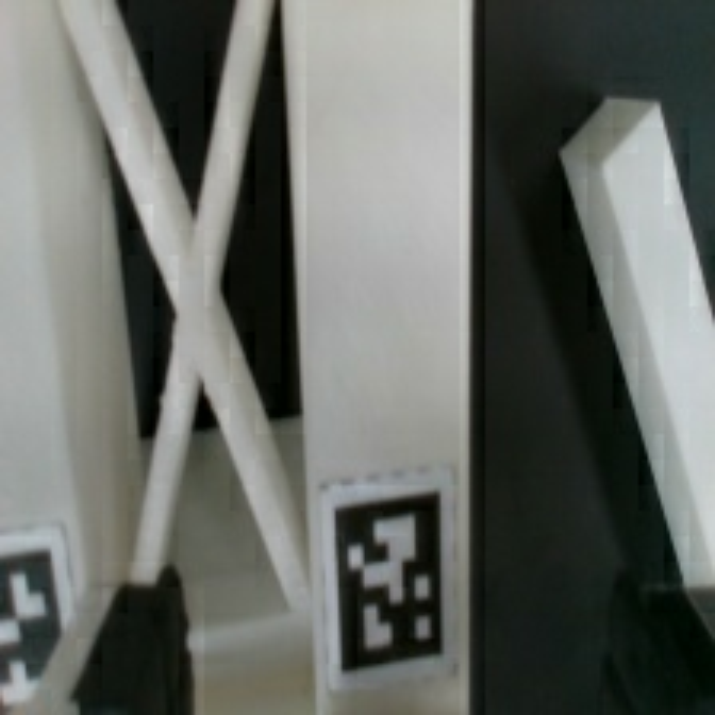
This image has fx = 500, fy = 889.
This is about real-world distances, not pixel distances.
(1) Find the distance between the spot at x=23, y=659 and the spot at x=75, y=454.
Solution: 0.025 metres
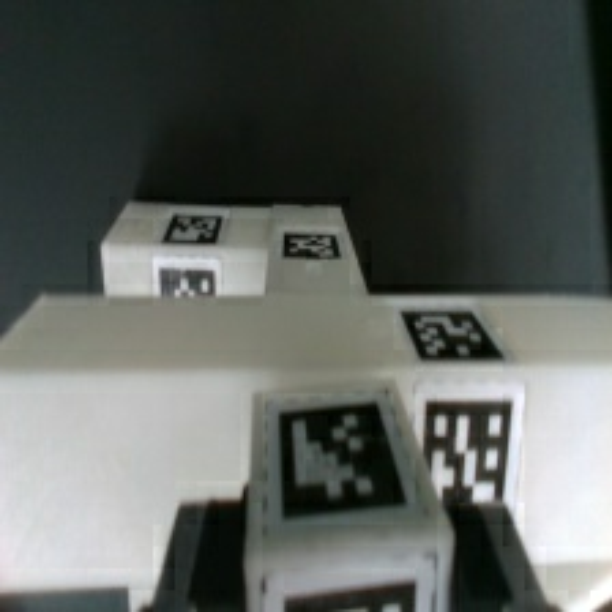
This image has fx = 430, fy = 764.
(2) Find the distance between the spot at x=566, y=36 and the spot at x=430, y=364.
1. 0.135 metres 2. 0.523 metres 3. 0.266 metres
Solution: 1.
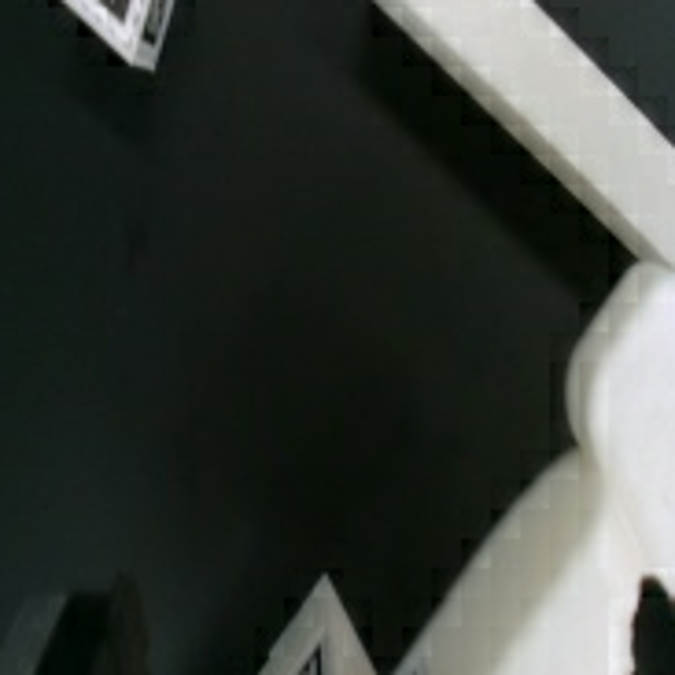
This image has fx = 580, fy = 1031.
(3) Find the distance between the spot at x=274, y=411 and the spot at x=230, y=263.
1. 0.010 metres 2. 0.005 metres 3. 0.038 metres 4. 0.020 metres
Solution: 3.
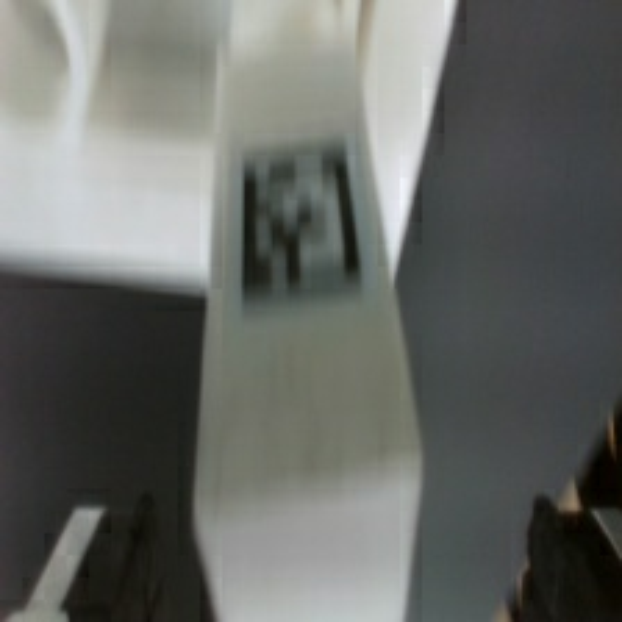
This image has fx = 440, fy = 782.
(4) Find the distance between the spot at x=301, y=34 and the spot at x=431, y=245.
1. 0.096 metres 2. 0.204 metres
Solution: 1.
